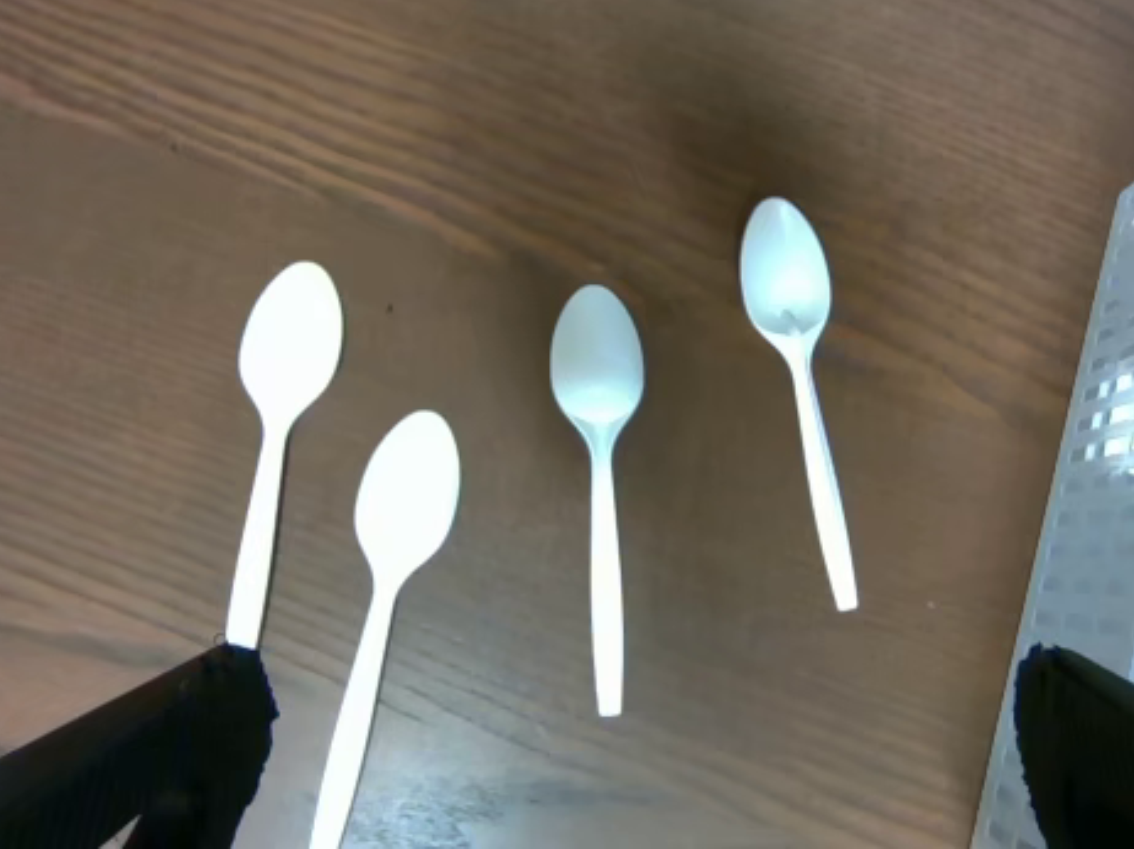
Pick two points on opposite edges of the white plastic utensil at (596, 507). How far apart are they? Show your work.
True span ≈ 15.5 cm
Endpoints: (596, 285), (596, 678)
Span in the image = 678 - 285 = 393 px
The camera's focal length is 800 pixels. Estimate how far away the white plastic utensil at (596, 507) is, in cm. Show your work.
Depth = focal length × true span / span in the image = 800 × 15.5 / 393 = 31.6 cm
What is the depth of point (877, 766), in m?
0.31
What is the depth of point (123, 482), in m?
0.30
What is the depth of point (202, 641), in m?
0.29
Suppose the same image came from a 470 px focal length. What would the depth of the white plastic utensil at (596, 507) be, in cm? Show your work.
Depth = focal length × true span / span in the image = 470 × 15.5 / 393 = 18.5 cm
